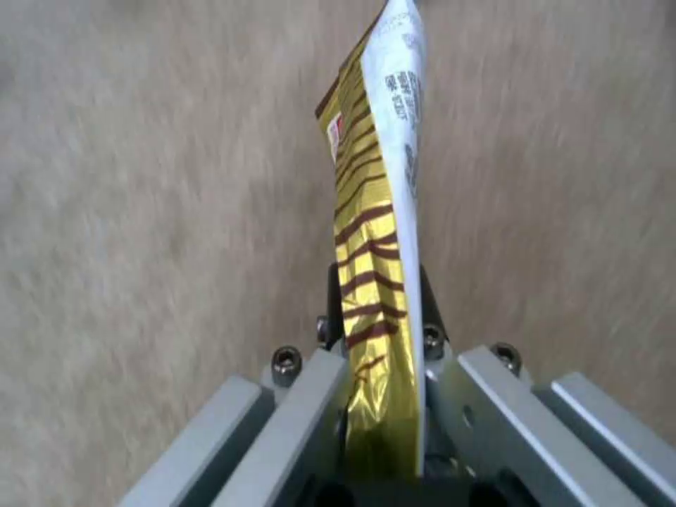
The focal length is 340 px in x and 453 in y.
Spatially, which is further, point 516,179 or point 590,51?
point 590,51

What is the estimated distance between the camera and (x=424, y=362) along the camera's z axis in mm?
99

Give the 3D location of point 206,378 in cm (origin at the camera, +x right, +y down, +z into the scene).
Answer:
(-6.3, 4.4, 16.2)

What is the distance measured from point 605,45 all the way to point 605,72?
0.064 feet

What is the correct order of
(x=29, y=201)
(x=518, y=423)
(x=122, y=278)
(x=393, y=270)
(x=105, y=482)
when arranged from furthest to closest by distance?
(x=29, y=201) → (x=122, y=278) → (x=105, y=482) → (x=393, y=270) → (x=518, y=423)

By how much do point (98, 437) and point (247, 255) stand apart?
0.299ft

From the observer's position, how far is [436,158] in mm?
200

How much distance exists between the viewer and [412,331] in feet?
0.309

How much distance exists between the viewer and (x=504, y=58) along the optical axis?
22.7 cm

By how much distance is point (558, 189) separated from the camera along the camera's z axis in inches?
7.40

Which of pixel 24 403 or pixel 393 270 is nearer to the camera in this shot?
pixel 393 270

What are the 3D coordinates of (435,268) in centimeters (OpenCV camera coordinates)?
(5.0, 0.6, 17.5)

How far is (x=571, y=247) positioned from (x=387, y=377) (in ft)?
0.453

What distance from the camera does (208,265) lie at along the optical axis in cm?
18.3

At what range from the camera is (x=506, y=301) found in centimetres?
16.7

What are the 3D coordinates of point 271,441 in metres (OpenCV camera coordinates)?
(-0.013, 0.027, 0.065)

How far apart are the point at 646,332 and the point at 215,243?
21.5 cm

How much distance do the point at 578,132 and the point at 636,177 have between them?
3.5cm

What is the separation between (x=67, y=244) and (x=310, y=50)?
0.176 metres

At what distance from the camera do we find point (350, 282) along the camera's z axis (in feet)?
0.340

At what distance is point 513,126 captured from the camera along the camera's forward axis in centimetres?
20.5

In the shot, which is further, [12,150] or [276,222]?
[12,150]

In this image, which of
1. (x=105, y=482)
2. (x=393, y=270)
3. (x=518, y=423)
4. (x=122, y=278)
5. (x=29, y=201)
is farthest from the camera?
(x=29, y=201)
